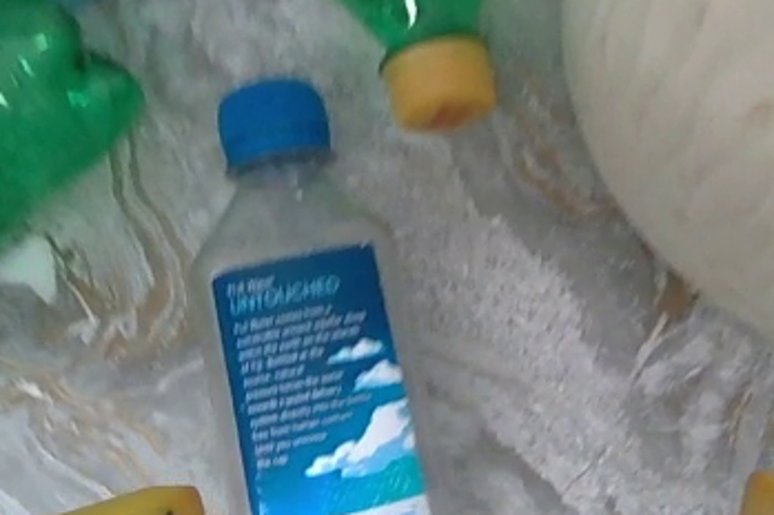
[request] With a barrier placed midway between the yellow cap seen at column 440, row 81 and the blue cap seen at column 276, row 116, which side of it in the image, left or right, would the arm reach to grab the yellow cap seen at column 440, row 81?
[reply] right
[request] Tallying items from right to left across the image, does the blue cap seen at column 276, row 116 get tallied before the yellow cap seen at column 440, row 81?
[reply] no
